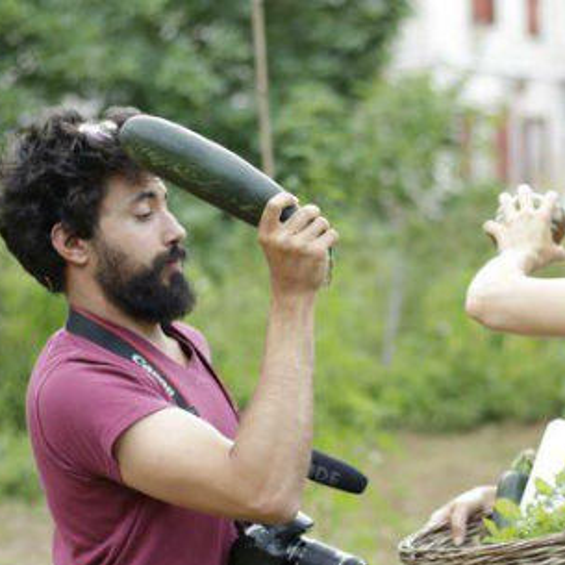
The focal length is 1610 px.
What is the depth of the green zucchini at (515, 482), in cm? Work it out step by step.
Edges: (525, 450), (500, 524)
Actual size ≈ 14.5 cm
Apparent size = √((525 − 500)² + (524 − 450)²) = 78 px
Distance = focal length × actual size ÷ apparent size = 1610 × 14.5 ÷ 78 = 299.3 cm
